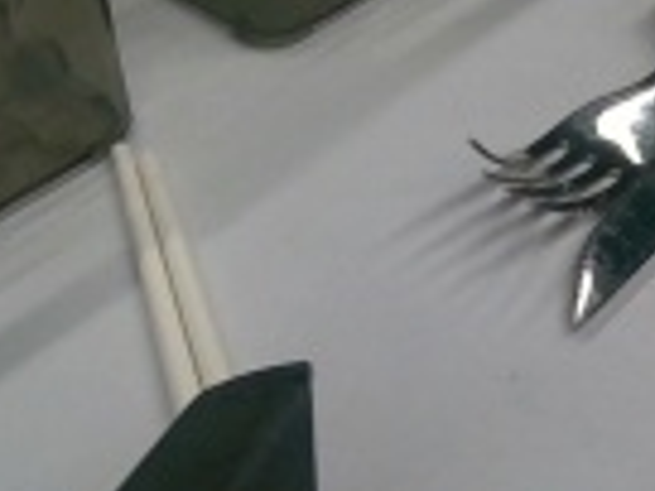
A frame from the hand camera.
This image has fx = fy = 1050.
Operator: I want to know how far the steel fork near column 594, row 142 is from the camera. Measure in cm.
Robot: 22.7 cm
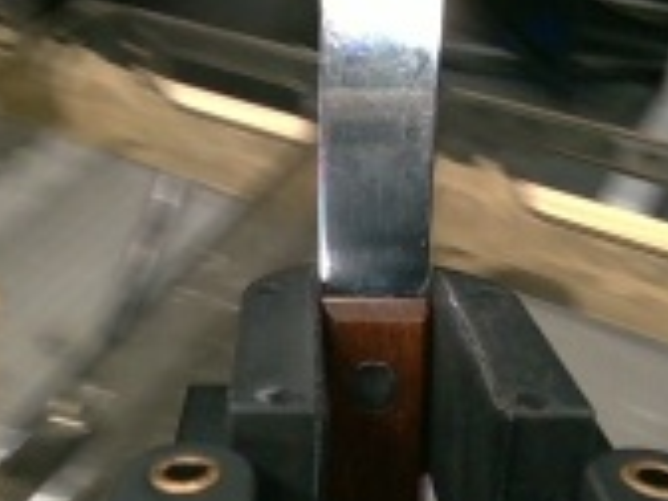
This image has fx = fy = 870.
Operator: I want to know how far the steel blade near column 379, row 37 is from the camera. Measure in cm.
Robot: 9.0 cm
